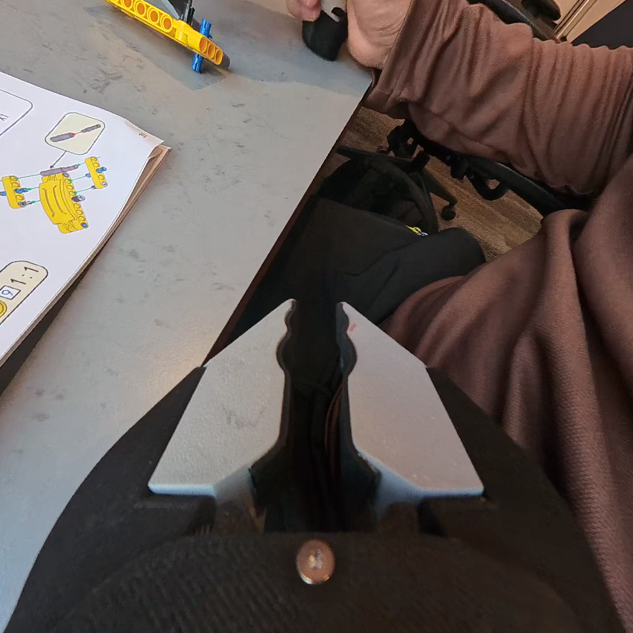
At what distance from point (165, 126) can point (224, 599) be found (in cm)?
19.5

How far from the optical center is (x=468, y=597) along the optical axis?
0.043 metres

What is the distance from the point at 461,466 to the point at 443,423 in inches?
0.45

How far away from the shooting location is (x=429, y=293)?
0.252m

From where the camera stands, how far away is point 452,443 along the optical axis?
7.1cm

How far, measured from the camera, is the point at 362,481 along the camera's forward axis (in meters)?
0.069

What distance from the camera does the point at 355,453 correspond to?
0.069m

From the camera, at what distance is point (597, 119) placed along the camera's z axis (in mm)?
281

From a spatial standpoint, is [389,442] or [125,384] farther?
[125,384]

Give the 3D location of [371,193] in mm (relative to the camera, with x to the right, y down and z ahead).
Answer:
(122, -272, 738)

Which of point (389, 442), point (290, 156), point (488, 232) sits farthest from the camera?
point (488, 232)

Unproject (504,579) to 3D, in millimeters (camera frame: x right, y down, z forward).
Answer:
(28, 39, 46)

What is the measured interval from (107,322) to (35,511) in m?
0.057

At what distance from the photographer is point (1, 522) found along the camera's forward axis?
77mm

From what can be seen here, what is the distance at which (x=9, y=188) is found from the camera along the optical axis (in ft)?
0.392

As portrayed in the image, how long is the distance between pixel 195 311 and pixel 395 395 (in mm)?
82

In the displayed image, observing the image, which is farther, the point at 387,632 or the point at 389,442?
the point at 389,442

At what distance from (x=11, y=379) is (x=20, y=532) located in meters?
0.041

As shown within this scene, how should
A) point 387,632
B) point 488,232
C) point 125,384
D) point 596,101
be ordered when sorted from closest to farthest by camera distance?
point 387,632 → point 125,384 → point 596,101 → point 488,232

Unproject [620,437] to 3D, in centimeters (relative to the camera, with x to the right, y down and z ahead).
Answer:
(11.6, 4.6, 12.0)

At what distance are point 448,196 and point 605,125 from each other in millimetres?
1291

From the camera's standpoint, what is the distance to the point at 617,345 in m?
0.136
